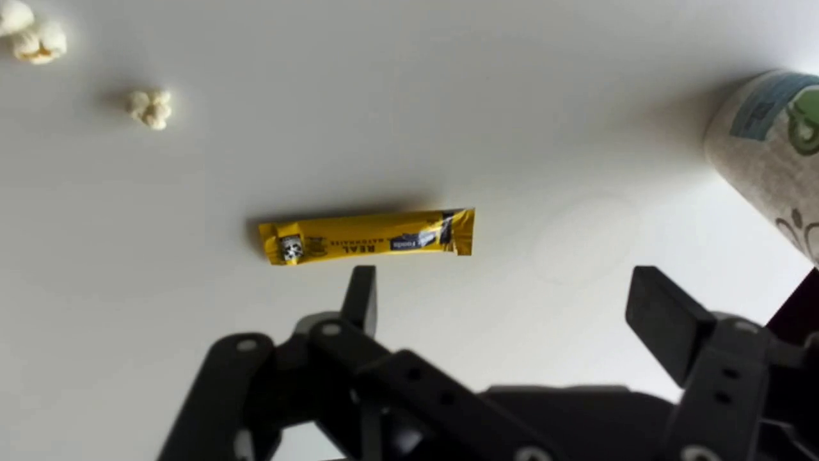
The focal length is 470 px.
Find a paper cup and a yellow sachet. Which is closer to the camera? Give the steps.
Paper cup: at (768, 150), depth ≈ 21.2 cm
Yellow sachet: at (365, 237), depth ≈ 23.7 cm
Depths: 21.2 < 23.7
Closer: paper cup
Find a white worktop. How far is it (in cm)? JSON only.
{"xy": [160, 314], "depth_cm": 26.1}
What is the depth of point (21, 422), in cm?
29.6
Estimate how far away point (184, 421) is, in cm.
8.5
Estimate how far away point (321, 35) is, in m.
0.19
